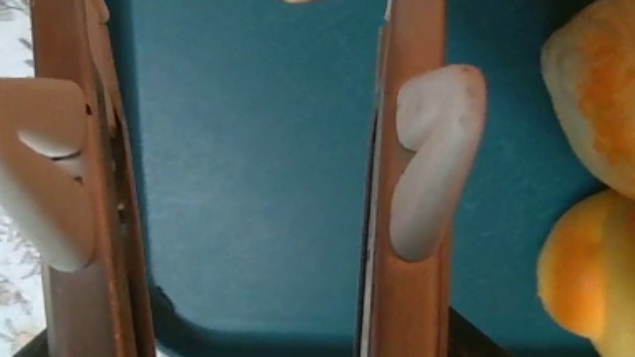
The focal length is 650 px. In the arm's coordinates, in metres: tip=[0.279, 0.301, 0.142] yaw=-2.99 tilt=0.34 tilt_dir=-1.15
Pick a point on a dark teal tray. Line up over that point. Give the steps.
Dark teal tray: pixel (247, 85)
Where the gripper would land: (286, 167)
Error right in the image ≈ -0.012 m
Error up in the image ≈ 0.028 m
Image right, in the arm's axes = (cos(yaw), sin(yaw)) = (cos(-2.99), sin(-2.99)) = (-0.989, -0.151)
Image up, in the arm's axes = (-sin(yaw), cos(yaw)) = (0.151, -0.989)
Move = error right × image right + error up × image up = -0.012 × (-0.989, -0.151) + 0.028 × (0.151, -0.989) = (0.016, -0.026) m
Target = tip + move = (0.279, 0.301) + (0.016, -0.026) = (0.295, 0.275) m
Length of the move = √(0.016² + (-0.026)²) = 0.031 m
Lined up to begin with (within 0.02 m)? 0.031 ≥ 0.02, so no
